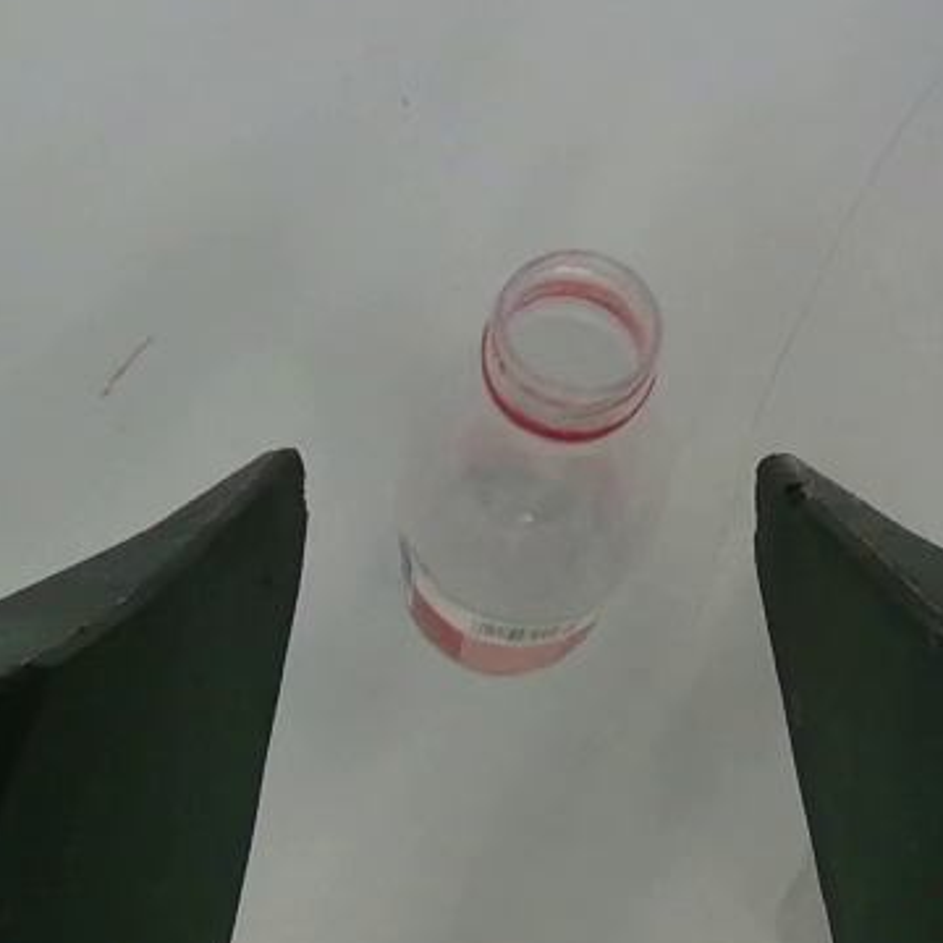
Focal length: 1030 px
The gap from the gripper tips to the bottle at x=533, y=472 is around 0.05 meters.
